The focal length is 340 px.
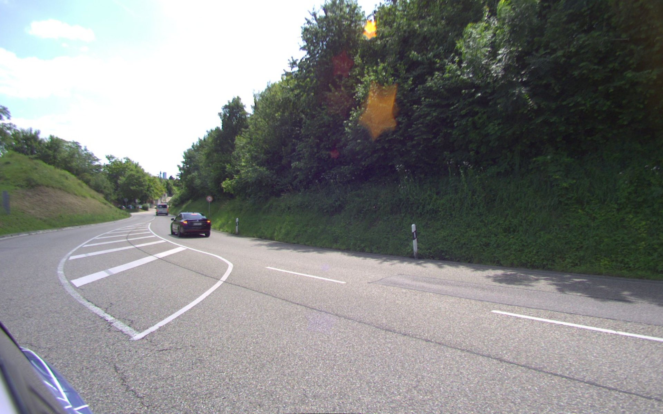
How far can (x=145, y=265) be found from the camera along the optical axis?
1063 centimetres

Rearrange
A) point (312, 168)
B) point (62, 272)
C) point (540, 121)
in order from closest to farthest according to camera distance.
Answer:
1. point (62, 272)
2. point (540, 121)
3. point (312, 168)

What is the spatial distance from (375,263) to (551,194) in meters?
5.67

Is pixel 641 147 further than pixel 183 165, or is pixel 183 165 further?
pixel 183 165

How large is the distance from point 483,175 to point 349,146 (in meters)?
6.27

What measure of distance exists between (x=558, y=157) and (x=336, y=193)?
9823 mm

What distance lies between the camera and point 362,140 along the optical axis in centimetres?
1562

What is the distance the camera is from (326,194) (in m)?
18.5

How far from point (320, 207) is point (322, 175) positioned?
2.73 meters

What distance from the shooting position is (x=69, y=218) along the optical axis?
33880 millimetres

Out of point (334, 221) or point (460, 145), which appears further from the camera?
point (334, 221)

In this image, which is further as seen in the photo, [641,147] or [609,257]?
[641,147]

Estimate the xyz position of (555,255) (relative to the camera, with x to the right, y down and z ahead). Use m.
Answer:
(6.05, 1.26, 9.09)

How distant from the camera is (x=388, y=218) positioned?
14.1 metres

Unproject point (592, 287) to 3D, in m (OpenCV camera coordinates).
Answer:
(5.60, 1.67, 7.24)

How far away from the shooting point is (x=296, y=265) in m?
10.8

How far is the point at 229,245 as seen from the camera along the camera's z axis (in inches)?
690

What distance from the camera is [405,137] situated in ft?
46.4

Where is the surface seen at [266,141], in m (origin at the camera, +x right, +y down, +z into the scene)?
(-4.57, -4.79, 26.26)

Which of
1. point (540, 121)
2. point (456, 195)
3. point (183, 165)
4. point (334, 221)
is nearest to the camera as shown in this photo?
point (540, 121)

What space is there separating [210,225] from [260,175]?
5.39 m

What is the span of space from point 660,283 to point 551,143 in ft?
19.1

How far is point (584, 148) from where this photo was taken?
428 inches
